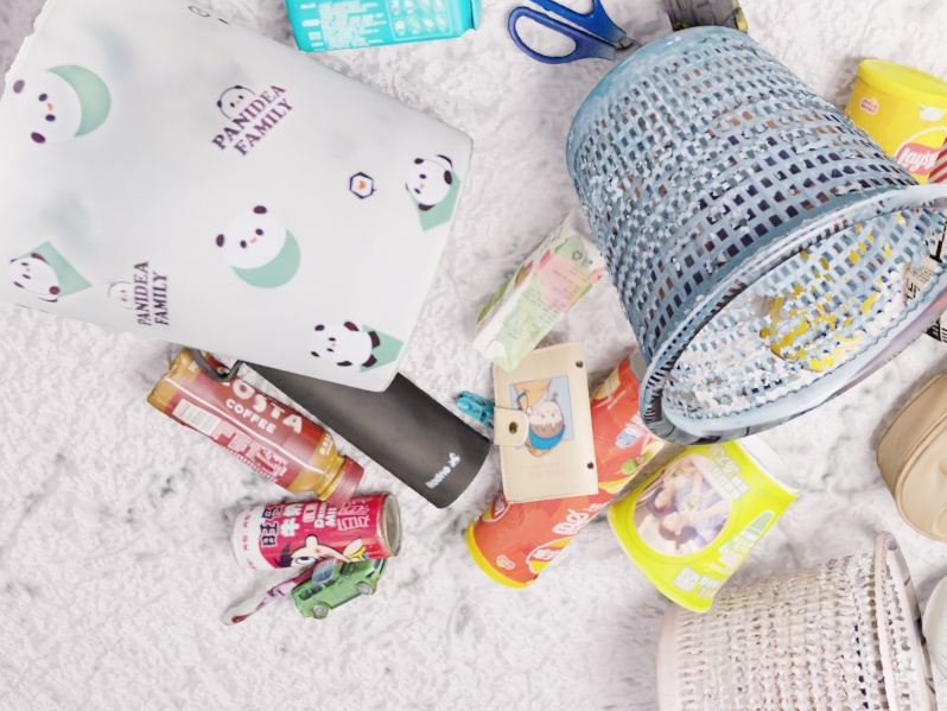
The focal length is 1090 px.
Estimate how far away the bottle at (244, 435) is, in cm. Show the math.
Edge pixels: (167, 371), (355, 492)
Physical size ≈ 17.8 cm
Size in pixels = √((355 − 167)² + (492 − 371)²) = 224 px
Distance = focal length × physical size / size in pixels = 1090 × 17.8 / 224 = 86.6 cm
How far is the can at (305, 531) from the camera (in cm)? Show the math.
Edge pixels: (231, 540), (400, 524)
Physical size ≈ 14.3 cm
Size in pixels = √((400 − 231)² + (540 − 524)²) = 170 px
Distance = focal length × physical size / size in pixels = 1090 × 14.3 / 170 = 91.7 cm
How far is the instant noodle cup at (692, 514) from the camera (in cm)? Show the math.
Edge pixels: (641, 571), (781, 459)
Physical size ≈ 14.0 cm
Size in pixels = √((781 − 641)² + (571 − 459)²) = 179 px
Distance = focal length × physical size / size in pixels = 1090 × 14.0 / 179 = 85.3 cm
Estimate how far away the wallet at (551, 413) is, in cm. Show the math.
Edge pixels: (535, 349), (550, 500)
Physical size ≈ 11.5 cm
Size in pixels = √((550 − 535)² + (500 − 349)²) = 152 px
Distance = focal length × physical size / size in pixels = 1090 × 11.5 / 152 = 82.5 cm
